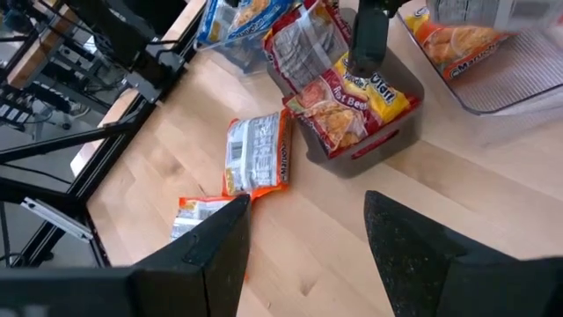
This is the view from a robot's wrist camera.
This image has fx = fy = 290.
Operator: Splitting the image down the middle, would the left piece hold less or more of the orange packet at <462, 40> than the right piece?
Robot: less
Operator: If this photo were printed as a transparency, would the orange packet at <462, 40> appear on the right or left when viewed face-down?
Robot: left
